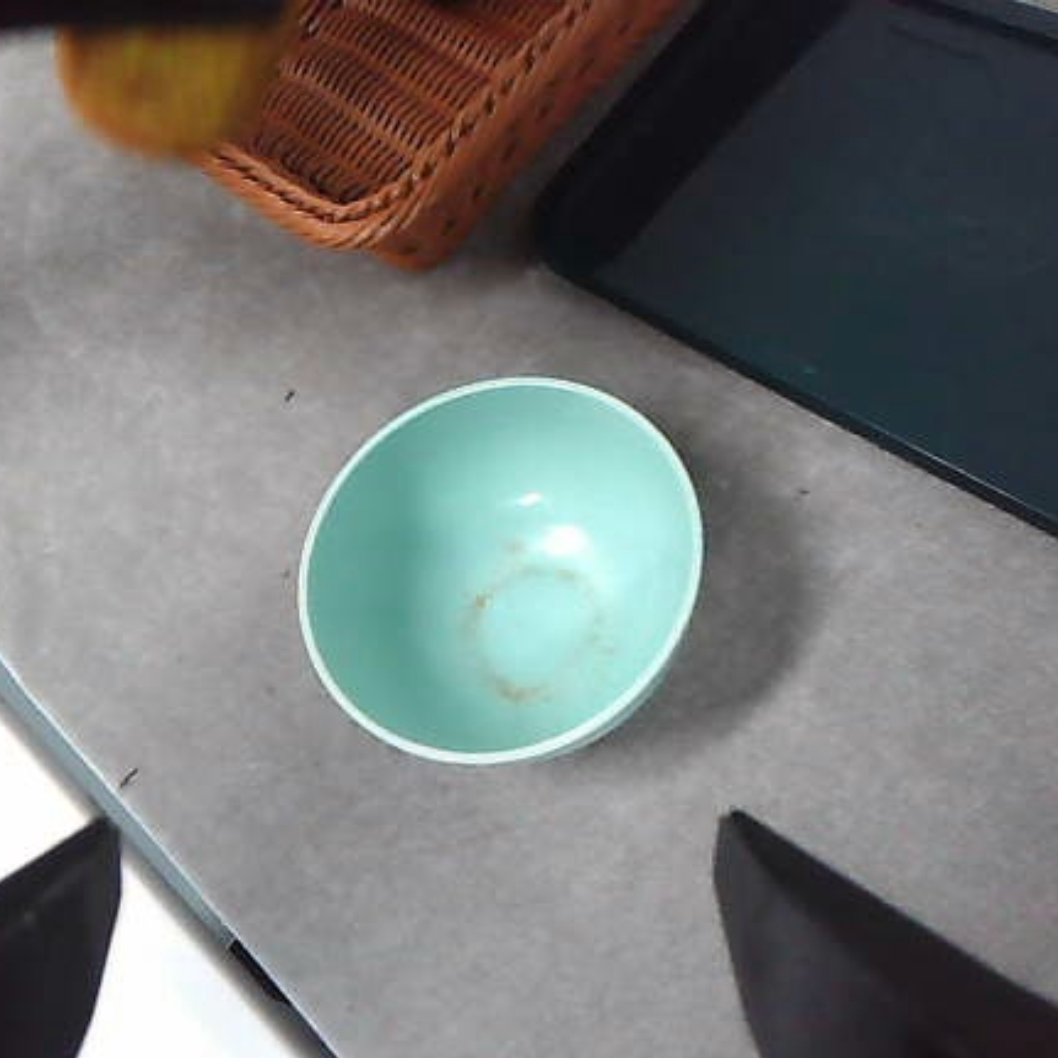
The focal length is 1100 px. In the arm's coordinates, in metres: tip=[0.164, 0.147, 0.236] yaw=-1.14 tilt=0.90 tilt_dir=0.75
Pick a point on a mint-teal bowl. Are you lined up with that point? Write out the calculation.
Mint-teal bowl: pixel (504, 558)
Going straight down, the gripper lands at: (701, 1031)
Error right in the picture: about -0.046 m
Error up in the picture: about 0.148 m
Picture right, in the arm's axes = (cos(yaw), sin(yaw)) = (cos(-1.14), sin(-1.14)) = (0.418, -0.909)
Picture up, in the arm's axes = (-sin(yaw), cos(yaw)) = (0.909, 0.418)
Move = error right * picture right + error up * picture up = -0.046 * (0.418, -0.909) + 0.148 * (0.909, 0.418) = (0.115, 0.104) m
Target = tip + move = (0.164, 0.147) + (0.115, 0.104) = (0.279, 0.251) m
Distance to move = sqrt(0.115^2 + 0.104^2) = 0.155 m
Lined up (within 0.02 m)? 0.155 >= 0.02, so no
